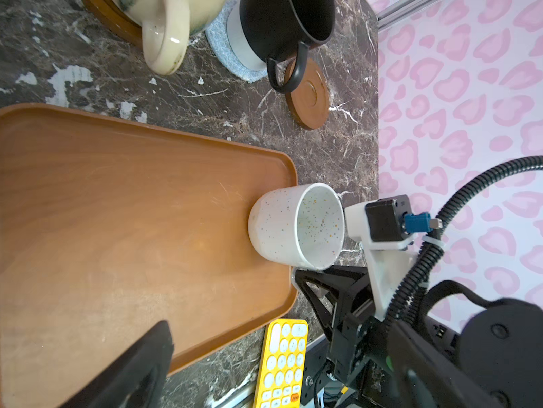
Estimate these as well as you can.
[request] Along the viewing direction, how far away is point (514, 188)?
A. 0.88 meters B. 0.48 meters C. 1.61 meters
[reply] B
[request] Give me the direct distance from point (94, 160) to point (433, 25).
A. 0.41 meters B. 0.80 meters
[reply] B
[request] Who's farther from the camera here, point (400, 133) or point (214, 378)?
A. point (400, 133) B. point (214, 378)
[reply] A
[request] Let me know the depth of point (281, 29).
A. 0.35 meters B. 0.23 meters
[reply] B
[request] Along the viewing direction, how far away is point (526, 155)?
A. 0.27 meters B. 0.47 meters
[reply] B
[request] Distance from camera: which is greater, point (433, 25) or point (94, 160)?
A. point (433, 25) B. point (94, 160)
[reply] A
